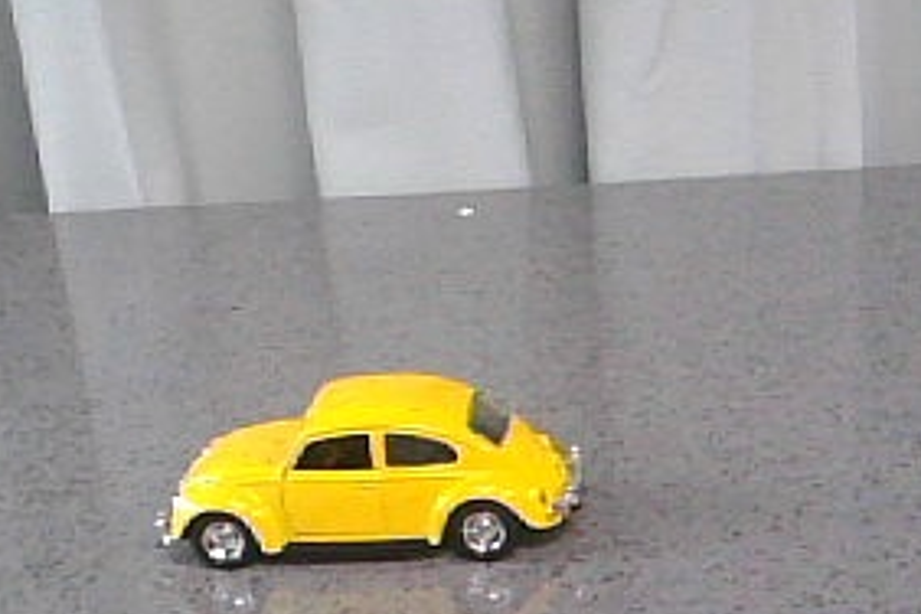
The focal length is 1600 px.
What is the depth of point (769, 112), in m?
0.750
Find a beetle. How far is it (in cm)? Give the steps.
Pixel: (373, 475)
Endpoints: (186, 473), (574, 463)
Apparent span = sqrt((574 - 186)^2 + (473 - 463)^2) = 388 px
Actual span ≈ 10.2 cm
Distance = focal length * actual span / apparent span = 1600 * 10.2 / 388 = 42.1 cm
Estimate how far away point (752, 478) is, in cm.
44.9
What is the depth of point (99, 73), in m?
0.748
